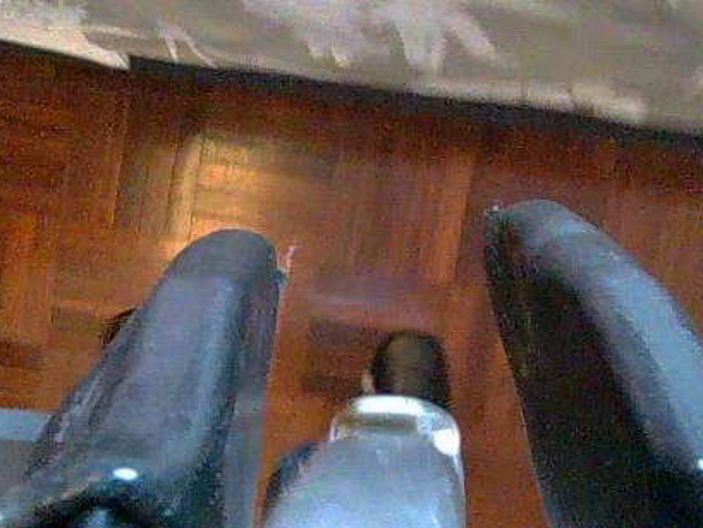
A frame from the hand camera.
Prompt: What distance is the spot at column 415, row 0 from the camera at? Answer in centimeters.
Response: Roughly 34.5 centimeters from the viewpoint.

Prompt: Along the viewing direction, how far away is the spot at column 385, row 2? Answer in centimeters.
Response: I'd estimate 35.0 centimeters.

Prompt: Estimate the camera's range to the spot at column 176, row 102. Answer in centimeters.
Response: I'd estimate 66.4 centimeters.

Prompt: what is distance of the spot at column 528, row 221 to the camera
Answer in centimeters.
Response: About 8.7 centimeters from the camera.

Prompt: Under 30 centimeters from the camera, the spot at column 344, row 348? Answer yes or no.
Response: no

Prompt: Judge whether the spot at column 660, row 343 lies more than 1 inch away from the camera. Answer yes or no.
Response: yes

